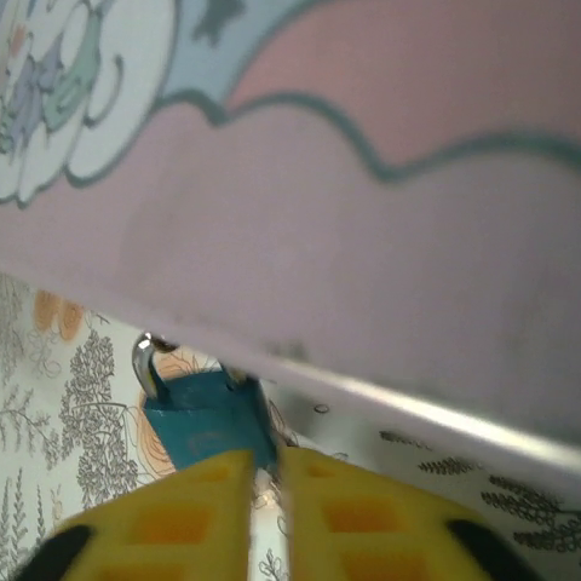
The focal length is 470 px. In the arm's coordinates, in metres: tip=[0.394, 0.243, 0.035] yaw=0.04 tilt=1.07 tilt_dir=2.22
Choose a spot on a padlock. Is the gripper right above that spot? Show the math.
Padlock: at (207, 412)
Going straight down, the gripper lands at: (331, 469)
Error right in the image ~ -0.007 m
Error up in the image ~ 0.011 m
Image right, in the arm's axes = (cos(yaw), sin(yaw)) = (cos(0.04), sin(0.04)) = (0.999, 0.040)
Image up, in the arm's axes = (-sin(yaw), cos(yaw)) = (-0.040, 0.999)
Move = error right * image right + error up * image up = -0.007 * (0.999, 0.040) + 0.011 * (-0.040, 0.999) = (-0.007, 0.011) m
New position = tip + move = (0.394, 0.243) + (-0.007, 0.011) = (0.387, 0.254) m
Distance to move = sqrt((-0.007)**2 + 0.011**2) = 0.013 m
Lined up (within 0.02 m)? 0.013 < 0.02, so yes
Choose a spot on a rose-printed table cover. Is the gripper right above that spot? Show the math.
Rose-printed table cover: at (28, 432)
Going straight down, the gripper lands at: (331, 469)
Error right in the image ~ -0.200 m
Error up in the image ~ 0.021 m
Image right, in the arm's axes = (cos(yaw), sin(yaw)) = (cos(0.04), sin(0.04)) = (0.999, 0.040)
Image up, in the arm's axes = (-sin(yaw), cos(yaw)) = (-0.040, 0.999)
Move = error right * image right + error up * image up = -0.200 * (0.999, 0.040) + 0.021 * (-0.040, 0.999) = (-0.201, 0.013) m
New position = tip + move = (0.394, 0.243) + (-0.201, 0.013) = (0.193, 0.256) m
Distance to move = sqrt((-0.201)**2 + 0.013**2) = 0.201 m
Lined up (within 0.02 m)? 0.201 >= 0.02, so no
